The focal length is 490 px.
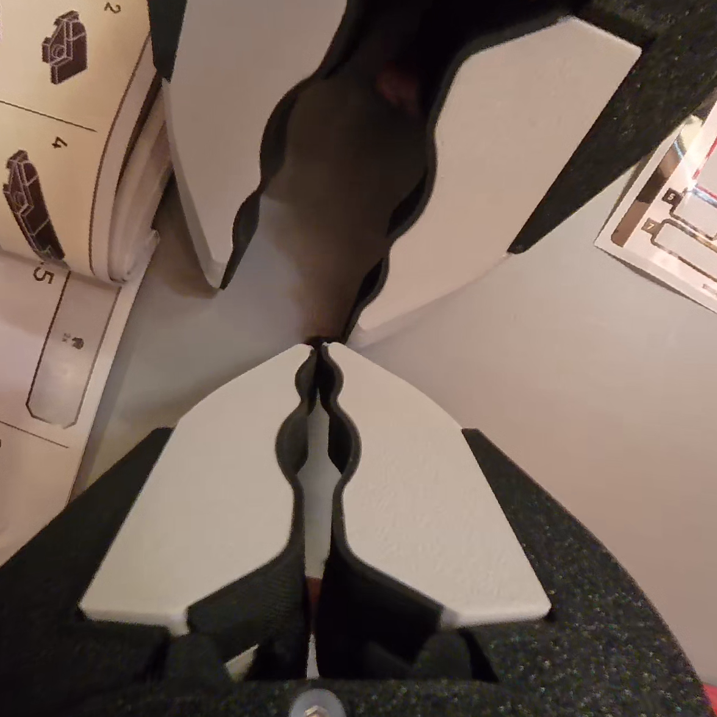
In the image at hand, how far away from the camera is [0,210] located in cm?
12.6

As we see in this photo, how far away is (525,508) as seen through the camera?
8.1cm

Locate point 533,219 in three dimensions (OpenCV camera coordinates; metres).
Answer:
(0.036, -0.028, 0.105)

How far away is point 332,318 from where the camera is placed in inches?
6.02

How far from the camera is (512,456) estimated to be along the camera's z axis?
15.5 centimetres

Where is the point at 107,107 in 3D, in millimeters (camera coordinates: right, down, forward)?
(-64, -63, 123)

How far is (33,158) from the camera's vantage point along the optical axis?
0.122m

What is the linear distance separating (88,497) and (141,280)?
0.091 metres

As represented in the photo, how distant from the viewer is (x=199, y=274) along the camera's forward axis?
152mm

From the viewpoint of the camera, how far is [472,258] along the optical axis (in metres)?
0.113

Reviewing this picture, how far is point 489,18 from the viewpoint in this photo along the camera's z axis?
0.092m

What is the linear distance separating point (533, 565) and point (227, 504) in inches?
1.84

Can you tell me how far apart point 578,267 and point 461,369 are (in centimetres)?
4.6

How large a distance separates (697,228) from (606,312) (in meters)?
0.034

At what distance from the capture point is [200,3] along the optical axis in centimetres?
8.9

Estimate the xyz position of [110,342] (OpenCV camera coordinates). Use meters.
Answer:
(-0.078, -0.005, 0.150)
